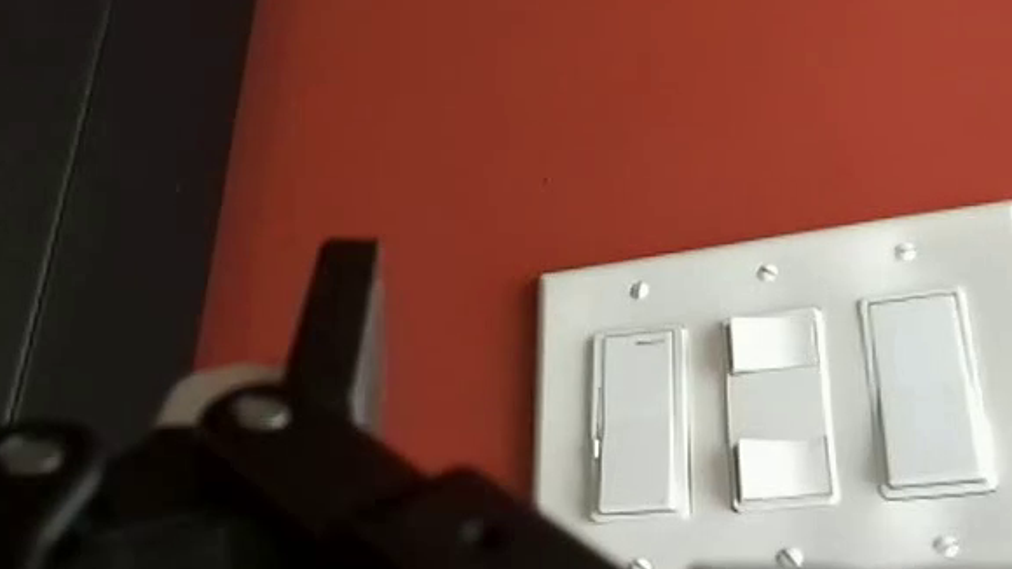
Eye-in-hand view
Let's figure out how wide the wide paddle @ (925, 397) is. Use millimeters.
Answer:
29 millimeters
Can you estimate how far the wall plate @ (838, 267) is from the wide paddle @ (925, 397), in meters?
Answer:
0.052 meters
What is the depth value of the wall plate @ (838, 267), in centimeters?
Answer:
42.1 centimeters
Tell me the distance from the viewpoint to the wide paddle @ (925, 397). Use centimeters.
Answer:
38.7 centimeters
